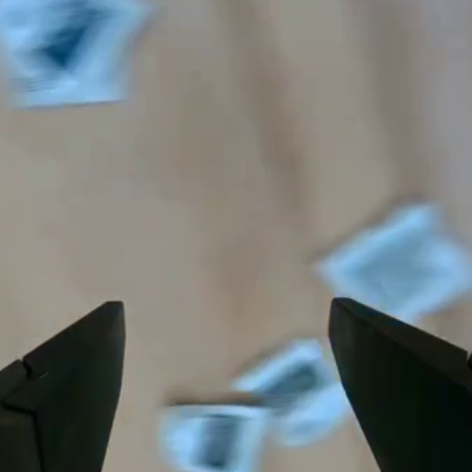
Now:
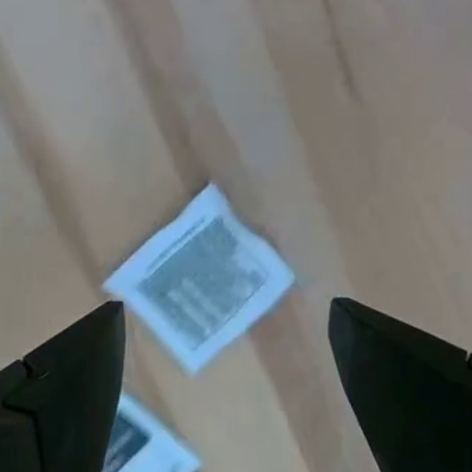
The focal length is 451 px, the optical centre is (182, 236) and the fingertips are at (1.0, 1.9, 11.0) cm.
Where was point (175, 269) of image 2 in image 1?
[373, 260]
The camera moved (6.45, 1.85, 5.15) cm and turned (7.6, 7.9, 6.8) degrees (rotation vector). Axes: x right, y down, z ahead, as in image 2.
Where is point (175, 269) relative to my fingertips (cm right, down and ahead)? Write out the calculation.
Same point in image 1: (373, 260)
Lens distortion: small
Corrected for the turn = (373, 260) rotated by (-7.6, -7.9, -6.8) degrees = (310, 300)
Shift in x = 310 - 175 = 135 px
Pixels from centre = 310 - 182 = 128 px
Depth = (focal length * move right - pixels from centre * move ahead) / shift = (451 * 6.45 - 128 * 5.15) / 135 = (2908.95 - 659.2) / 135 = 2249.75 / 135 = 16.7 cm
Right of the camera = (x - centre x) * depth / focal length = (175 - 182) * 16.7 / 451 = -0.3 cm
Down from the camera = (y - centre y) * depth / focal length = (269 - 236) * 16.7 / 451 = 1.2 cm
Offset = (right, down, depth) - fingertips = (-0.3, 1.2, 16.7) - (1.0, 1.9, 11.0) = (-1.3, -0.7, 5.7) cm
If I closed now, would that point be between the fingertips? no
